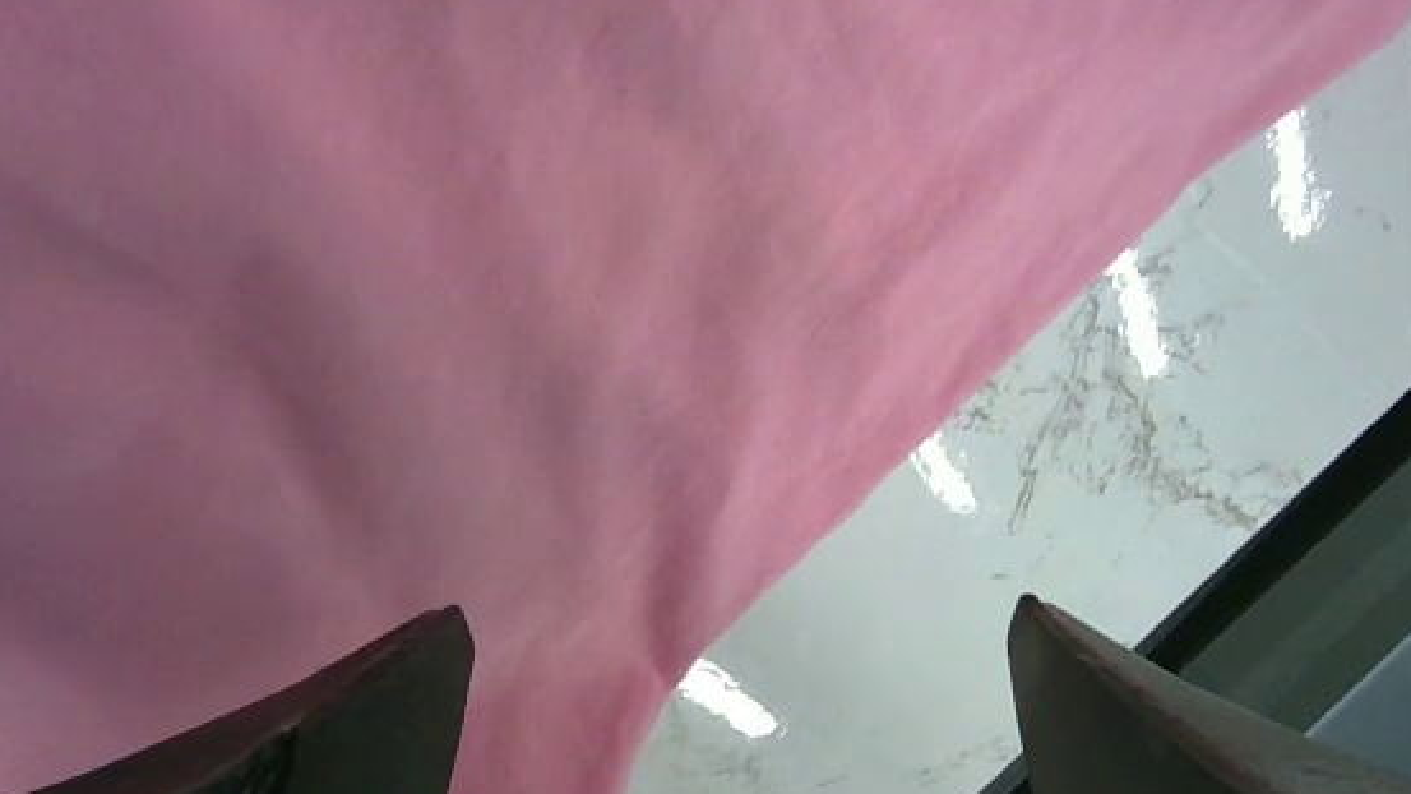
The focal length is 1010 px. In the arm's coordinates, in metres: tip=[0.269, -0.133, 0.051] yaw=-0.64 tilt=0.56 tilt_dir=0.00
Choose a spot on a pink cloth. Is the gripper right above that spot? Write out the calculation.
Pink cloth: at (404, 248)
Spot straight below the gripper: (624, 488)
Gap right in the image: about -0.030 m
Gap up in the image: about 0.051 m
Image right, in the arm's axes = (cos(yaw), sin(yaw)) = (cos(-0.64), sin(-0.64)) = (0.802, -0.597)
Image up, in the arm's axes = (-sin(yaw), cos(yaw)) = (0.597, 0.802)
Move = gap right * image right + gap up * image up = -0.030 * (0.802, -0.597) + 0.051 * (0.597, 0.802) = (0.006, 0.059) m
Goal = tip + move = (0.269, -0.133) + (0.006, 0.059) = (0.275, -0.074) m
Length of the move = sqrt(0.006^2 + 0.059^2) = 0.059 m
Lined up (within 0.02 m)? 0.059 >= 0.02, so no
